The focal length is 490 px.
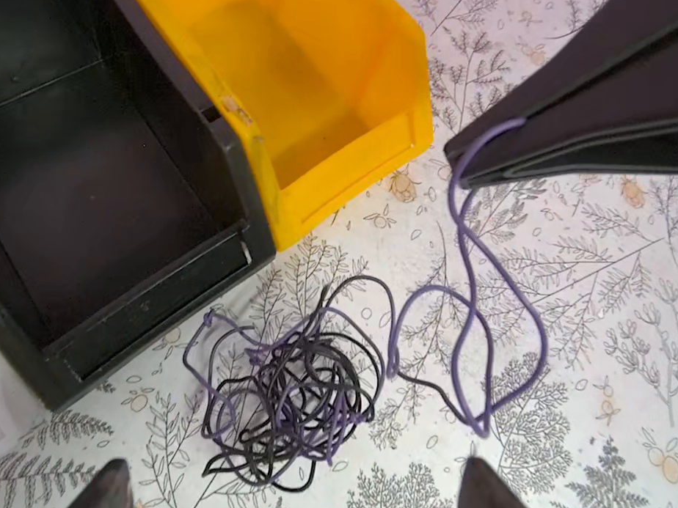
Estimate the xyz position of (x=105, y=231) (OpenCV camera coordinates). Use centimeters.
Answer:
(-12.6, -1.2, 25.6)

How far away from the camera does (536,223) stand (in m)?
0.323

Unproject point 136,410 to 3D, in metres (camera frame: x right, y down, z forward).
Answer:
(-0.098, 0.069, 0.238)

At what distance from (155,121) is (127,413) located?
0.473 ft

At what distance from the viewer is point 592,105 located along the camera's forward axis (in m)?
0.112

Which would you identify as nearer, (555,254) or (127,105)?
(127,105)

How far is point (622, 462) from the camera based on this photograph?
28.8 cm

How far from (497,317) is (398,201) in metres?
0.084

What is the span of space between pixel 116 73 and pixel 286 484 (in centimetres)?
23.3

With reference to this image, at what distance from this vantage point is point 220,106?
0.692ft

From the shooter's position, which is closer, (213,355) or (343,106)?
(213,355)

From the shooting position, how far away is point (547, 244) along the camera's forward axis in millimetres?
320

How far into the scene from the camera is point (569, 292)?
1.027 ft

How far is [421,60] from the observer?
25.3cm

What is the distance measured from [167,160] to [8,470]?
0.158 m

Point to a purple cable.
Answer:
(461, 219)

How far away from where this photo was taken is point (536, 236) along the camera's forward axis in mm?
320

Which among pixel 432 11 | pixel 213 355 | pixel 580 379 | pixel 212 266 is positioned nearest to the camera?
pixel 212 266

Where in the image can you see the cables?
[288,404]
